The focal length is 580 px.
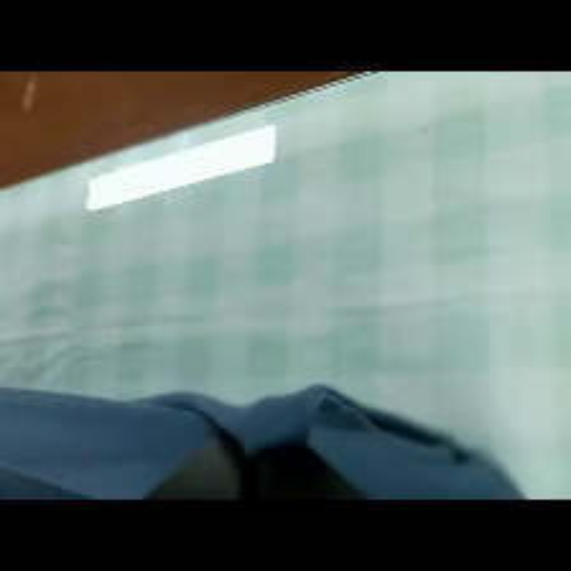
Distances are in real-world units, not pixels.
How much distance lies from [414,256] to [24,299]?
1.516ft

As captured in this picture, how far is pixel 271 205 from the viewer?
20.39 inches

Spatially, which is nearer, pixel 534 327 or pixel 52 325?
pixel 534 327

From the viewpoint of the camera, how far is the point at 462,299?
0.409m

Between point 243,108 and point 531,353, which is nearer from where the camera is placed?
point 531,353

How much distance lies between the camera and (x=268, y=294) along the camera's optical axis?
1.637 feet

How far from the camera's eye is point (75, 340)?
0.622m

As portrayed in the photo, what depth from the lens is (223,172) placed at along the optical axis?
55.8 centimetres

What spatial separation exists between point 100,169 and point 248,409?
343mm

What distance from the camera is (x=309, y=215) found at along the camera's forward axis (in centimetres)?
49.3

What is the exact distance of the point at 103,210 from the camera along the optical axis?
2.108 feet

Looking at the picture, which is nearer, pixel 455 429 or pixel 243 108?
pixel 455 429

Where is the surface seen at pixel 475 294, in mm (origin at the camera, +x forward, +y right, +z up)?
(405, 157, 16)

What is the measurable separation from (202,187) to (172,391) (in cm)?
19.9

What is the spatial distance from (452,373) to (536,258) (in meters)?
0.094

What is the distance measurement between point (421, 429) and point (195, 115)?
0.378m

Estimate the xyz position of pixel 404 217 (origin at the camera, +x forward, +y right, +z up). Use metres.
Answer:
(0.446, 0.119, 0.076)

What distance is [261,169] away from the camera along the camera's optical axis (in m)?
0.533

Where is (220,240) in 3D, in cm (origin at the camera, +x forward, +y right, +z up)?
(54.1, -2.5, 7.1)

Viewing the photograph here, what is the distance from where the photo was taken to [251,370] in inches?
19.39

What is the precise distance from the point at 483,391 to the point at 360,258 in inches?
5.36
